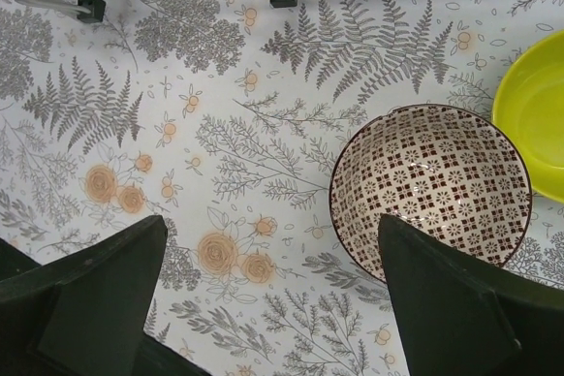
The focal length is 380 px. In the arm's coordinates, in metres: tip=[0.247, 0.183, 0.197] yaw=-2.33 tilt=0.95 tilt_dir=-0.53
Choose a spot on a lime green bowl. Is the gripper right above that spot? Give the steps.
Lime green bowl: at (538, 111)
Where the gripper would land: (337, 205)
Gap right in the picture ≈ 0.146 m
Gap up in the picture ≈ 0.070 m
Picture right, in the arm's axes = (cos(yaw), sin(yaw)) = (cos(-2.33), sin(-2.33)) = (-0.688, -0.725)
Picture up, in the arm's axes = (-sin(yaw), cos(yaw)) = (0.725, -0.688)
Move = gap right × picture right + gap up × picture up = 0.146 × (-0.688, -0.725) + 0.070 × (0.725, -0.688) = (-0.050, -0.154) m
Goal = tip + move = (0.247, 0.183) + (-0.050, -0.154) = (0.197, 0.029) m
Distance to move = √((-0.050)² + (-0.154)²) = 0.162 m
Lined up (within 0.02 m)? 0.162 ≥ 0.02, so no
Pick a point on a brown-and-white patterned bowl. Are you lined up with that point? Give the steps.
Brown-and-white patterned bowl: at (434, 166)
Where the gripper would land: (337, 205)
Gap right in the picture ≈ 0.074 m
Gap up in the picture ≈ 0.030 m
Picture right, in the arm's axes = (cos(yaw), sin(yaw)) = (cos(-2.33), sin(-2.33)) = (-0.688, -0.725)
Picture up, in the arm's axes = (-sin(yaw), cos(yaw)) = (0.725, -0.688)
Move = gap right × picture right + gap up × picture up = 0.074 × (-0.688, -0.725) + 0.030 × (0.725, -0.688) = (-0.029, -0.074) m
Goal = tip + move = (0.247, 0.183) + (-0.029, -0.074) = (0.218, 0.109) m
Distance to move = √((-0.029)² + (-0.074)²) = 0.079 m
Lined up (within 0.02 m)? 0.079 ≥ 0.02, so no
